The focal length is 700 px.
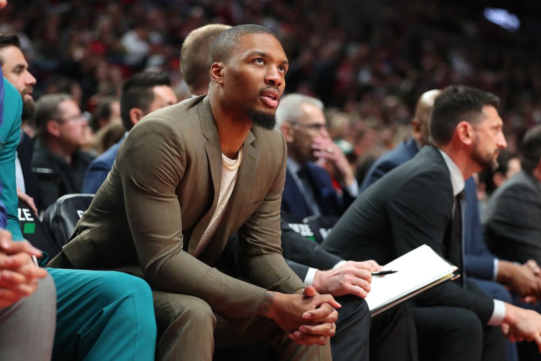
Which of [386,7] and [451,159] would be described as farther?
[386,7]

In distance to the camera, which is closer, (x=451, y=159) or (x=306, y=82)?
(x=451, y=159)

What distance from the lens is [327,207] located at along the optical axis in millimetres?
4352

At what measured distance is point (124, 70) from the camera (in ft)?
29.7

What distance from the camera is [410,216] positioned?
9.78ft

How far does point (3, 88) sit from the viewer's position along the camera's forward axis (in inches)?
76.4

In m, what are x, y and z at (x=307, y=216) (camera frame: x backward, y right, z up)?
(-3.90, 0.21, -0.20)

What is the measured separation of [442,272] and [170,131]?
3.47ft

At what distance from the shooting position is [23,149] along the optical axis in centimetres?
314

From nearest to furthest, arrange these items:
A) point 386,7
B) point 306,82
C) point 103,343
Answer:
point 103,343 → point 306,82 → point 386,7

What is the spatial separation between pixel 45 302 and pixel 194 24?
9667 mm

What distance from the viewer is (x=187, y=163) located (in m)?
2.10

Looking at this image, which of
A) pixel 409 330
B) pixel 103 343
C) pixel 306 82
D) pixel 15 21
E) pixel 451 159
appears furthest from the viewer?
pixel 306 82

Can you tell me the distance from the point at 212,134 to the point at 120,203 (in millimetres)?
351

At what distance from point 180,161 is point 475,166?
174cm

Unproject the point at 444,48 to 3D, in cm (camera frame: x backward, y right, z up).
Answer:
(-1540, 382, 290)

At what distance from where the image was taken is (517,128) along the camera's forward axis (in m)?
11.4

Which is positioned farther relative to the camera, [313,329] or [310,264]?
[310,264]

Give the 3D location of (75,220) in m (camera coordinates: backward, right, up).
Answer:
(-2.71, -0.75, -0.15)

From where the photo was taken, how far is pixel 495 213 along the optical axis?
13.3 feet

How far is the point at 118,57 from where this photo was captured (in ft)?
30.2

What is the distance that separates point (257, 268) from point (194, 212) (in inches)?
11.9

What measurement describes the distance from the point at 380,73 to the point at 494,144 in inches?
398
